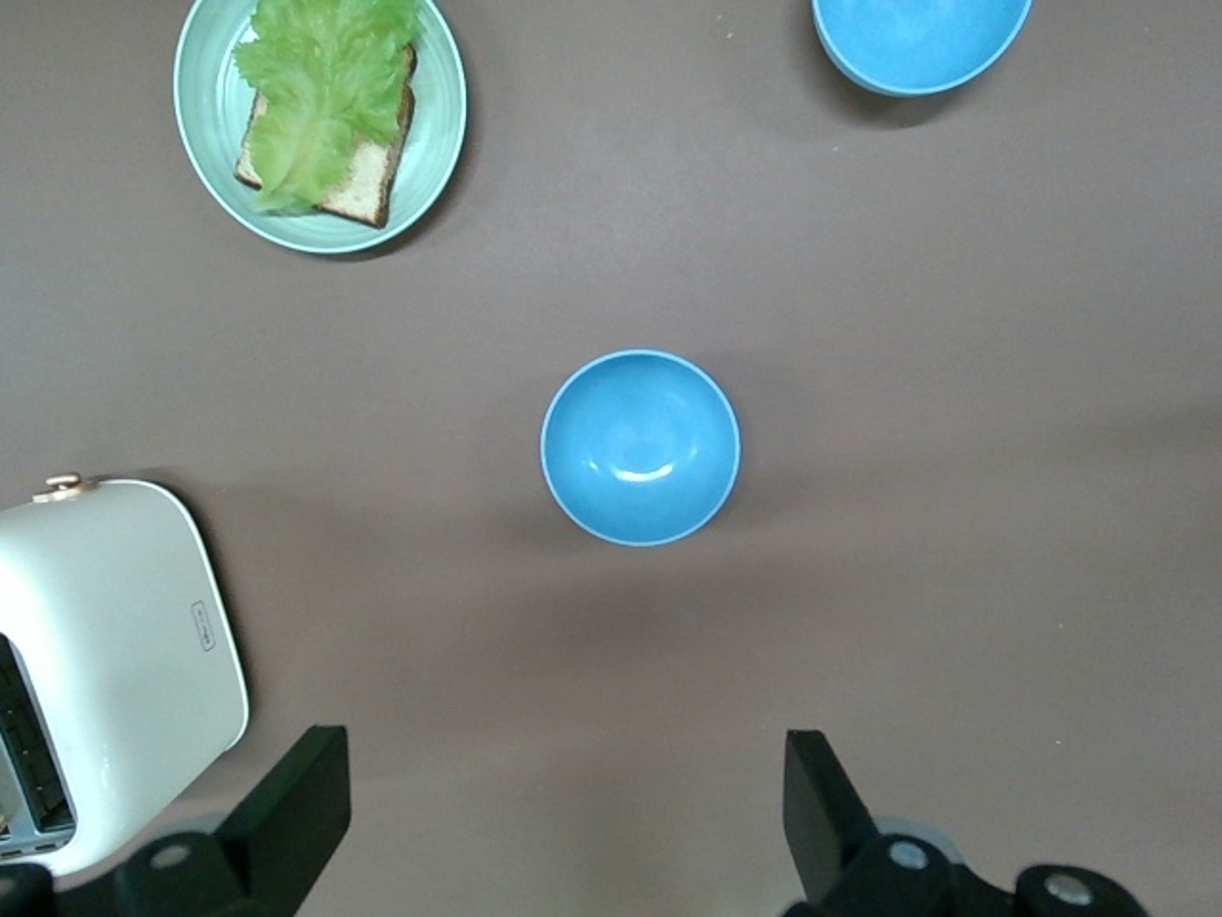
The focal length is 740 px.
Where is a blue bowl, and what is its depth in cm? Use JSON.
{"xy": [638, 444], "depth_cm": 53.9}
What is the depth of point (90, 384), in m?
0.563
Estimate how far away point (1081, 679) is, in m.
0.574
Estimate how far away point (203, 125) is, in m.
0.510
